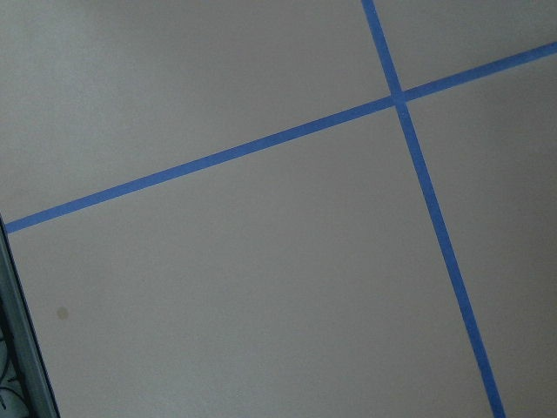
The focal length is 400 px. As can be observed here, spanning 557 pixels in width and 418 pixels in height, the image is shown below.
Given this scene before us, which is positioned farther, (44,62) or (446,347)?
(44,62)

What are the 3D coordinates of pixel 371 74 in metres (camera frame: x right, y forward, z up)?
(0.084, 0.368, 0.125)

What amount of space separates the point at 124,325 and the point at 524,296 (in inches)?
14.62

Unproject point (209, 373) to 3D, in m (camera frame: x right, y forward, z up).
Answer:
(-0.066, 0.385, -0.154)

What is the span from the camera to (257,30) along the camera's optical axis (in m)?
0.377

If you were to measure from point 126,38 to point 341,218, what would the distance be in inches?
10.53

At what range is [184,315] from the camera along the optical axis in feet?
1.270

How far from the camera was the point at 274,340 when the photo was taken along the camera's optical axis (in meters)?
0.379

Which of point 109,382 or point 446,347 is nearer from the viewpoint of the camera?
point 446,347

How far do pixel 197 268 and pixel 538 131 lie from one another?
0.333 meters

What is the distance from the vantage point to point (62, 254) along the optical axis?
39.8 centimetres

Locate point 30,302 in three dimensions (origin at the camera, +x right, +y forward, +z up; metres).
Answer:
(-0.246, 0.401, -0.091)

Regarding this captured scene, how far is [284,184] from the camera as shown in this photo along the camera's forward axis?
0.377 meters

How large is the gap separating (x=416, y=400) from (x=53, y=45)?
48.2cm

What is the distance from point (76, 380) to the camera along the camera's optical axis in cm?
39.8

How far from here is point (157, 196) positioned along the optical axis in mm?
388

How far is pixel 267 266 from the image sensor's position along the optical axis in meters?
0.379

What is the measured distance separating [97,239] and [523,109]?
411mm

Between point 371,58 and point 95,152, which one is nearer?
point 371,58

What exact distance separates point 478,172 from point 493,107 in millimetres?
59

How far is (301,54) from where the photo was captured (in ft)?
1.226
